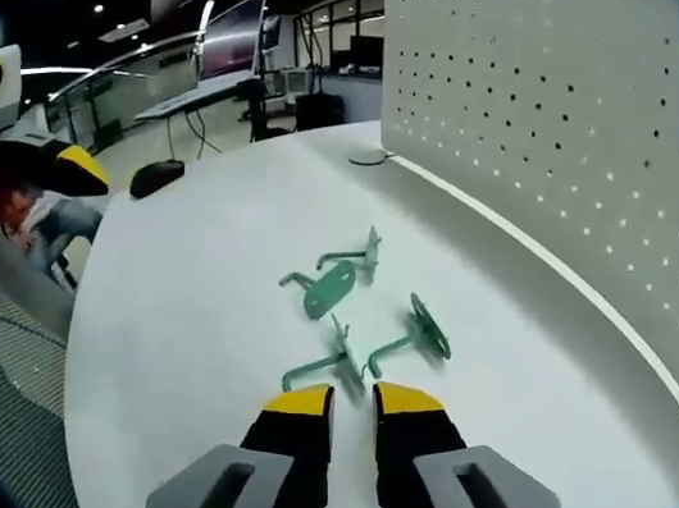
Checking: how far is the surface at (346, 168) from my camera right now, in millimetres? It's 336mm away.
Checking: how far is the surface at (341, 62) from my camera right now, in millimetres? It's 2231mm away.
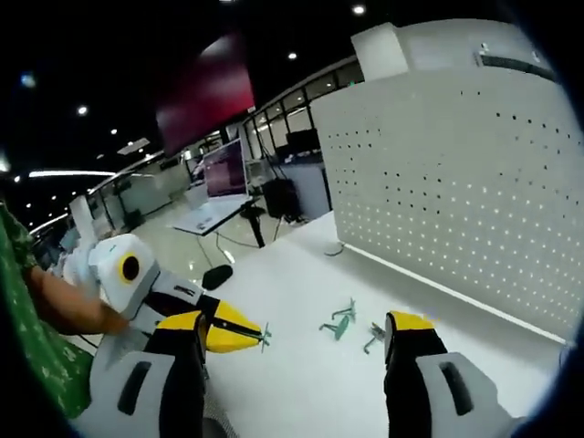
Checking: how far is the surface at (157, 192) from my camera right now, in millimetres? It's 4935mm away.
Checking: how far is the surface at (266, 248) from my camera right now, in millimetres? It's 595mm away.
